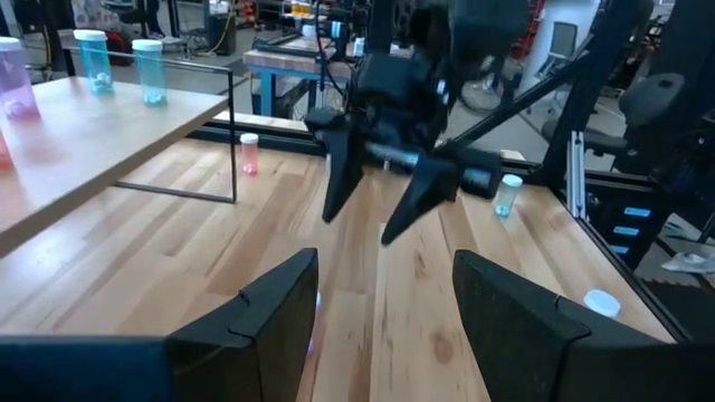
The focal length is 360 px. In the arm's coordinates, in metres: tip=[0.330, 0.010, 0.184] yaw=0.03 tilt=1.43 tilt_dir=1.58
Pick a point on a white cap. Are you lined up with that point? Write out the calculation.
White cap: pixel (599, 300)
Spot straight below the gripper: below the image
Error right in the image: about 0.222 m
Error up in the image: about 0.156 m
Image right, in the arm's axes = (cos(yaw), sin(yaw)) = (cos(0.03), sin(0.03)) = (1.000, 0.030)
Image up, in the arm's axes = (-sin(yaw), cos(yaw)) = (-0.030, 1.000)
Move = error right * image right + error up * image up = 0.222 * (1.000, 0.030) + 0.156 * (-0.030, 1.000) = (0.217, 0.163) m
New position = tip + move = (0.330, 0.010) + (0.217, 0.163) = (0.547, 0.173) m
Length of the move = sqrt(0.217^2 + 0.163^2) = 0.271 m
Lined up (within 0.02 m)? 0.271 >= 0.02, so no
